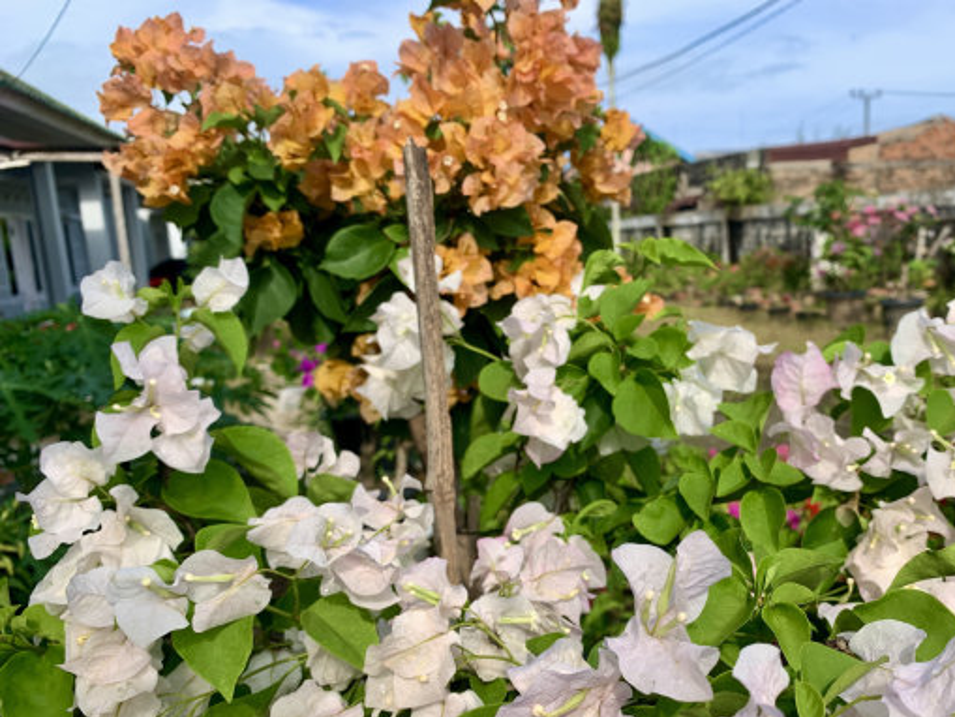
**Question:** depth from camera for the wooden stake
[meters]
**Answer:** 0.889 metres

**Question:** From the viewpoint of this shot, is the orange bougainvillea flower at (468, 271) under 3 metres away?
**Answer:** Yes

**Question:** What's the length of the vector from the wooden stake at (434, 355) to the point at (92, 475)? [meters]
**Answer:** 0.247 metres

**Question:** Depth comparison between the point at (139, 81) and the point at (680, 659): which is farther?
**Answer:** The point at (139, 81)

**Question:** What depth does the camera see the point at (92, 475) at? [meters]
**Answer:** 0.795 metres

